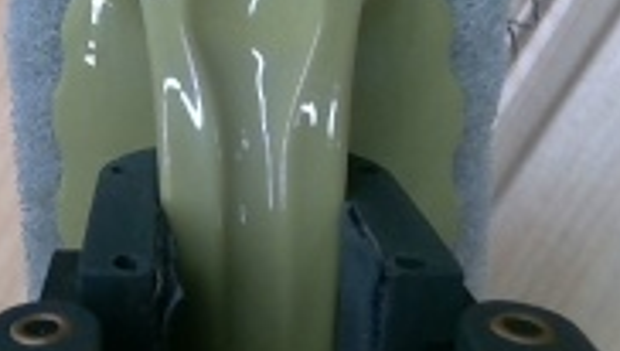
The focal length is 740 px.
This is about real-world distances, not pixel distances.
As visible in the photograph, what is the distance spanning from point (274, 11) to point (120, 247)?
32mm

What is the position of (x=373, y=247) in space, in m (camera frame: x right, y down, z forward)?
(0.006, 0.008, 0.083)

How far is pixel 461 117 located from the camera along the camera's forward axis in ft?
0.376

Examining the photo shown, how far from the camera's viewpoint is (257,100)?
0.087 meters

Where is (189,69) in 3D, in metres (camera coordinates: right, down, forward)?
(-0.014, -0.012, 0.085)

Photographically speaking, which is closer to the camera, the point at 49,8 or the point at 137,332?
the point at 137,332

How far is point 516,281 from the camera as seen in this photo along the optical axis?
271 millimetres

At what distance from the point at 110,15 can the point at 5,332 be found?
0.049 m

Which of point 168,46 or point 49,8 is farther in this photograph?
point 49,8

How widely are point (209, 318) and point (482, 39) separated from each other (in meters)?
0.061

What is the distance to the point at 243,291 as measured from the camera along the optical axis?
0.287ft

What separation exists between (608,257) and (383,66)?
0.184 m

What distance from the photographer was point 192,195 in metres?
0.086

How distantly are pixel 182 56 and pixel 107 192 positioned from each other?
0.019m

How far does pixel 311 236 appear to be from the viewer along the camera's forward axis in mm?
87

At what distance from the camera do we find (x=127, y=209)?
0.086 m

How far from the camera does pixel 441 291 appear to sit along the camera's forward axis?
0.263 feet

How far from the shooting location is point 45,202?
0.124m

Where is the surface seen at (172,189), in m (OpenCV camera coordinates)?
(-0.016, 0.002, 0.087)
